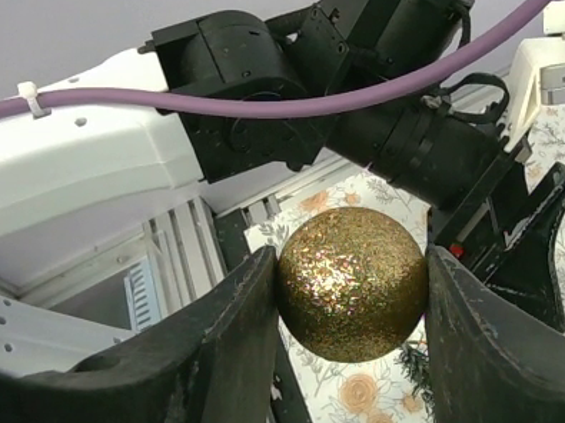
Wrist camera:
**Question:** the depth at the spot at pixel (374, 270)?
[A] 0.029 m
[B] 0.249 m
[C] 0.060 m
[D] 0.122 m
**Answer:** [D] 0.122 m

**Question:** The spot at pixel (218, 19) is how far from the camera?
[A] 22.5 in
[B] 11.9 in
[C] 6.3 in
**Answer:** [B] 11.9 in

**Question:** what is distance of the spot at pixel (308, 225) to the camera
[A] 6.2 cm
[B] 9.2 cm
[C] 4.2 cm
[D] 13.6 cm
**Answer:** [D] 13.6 cm

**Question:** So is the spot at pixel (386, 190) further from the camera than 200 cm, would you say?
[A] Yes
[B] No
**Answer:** [B] No

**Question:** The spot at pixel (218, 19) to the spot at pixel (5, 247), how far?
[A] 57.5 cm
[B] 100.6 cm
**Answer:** [A] 57.5 cm

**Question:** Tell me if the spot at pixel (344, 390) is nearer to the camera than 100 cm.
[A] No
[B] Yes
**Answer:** [B] Yes

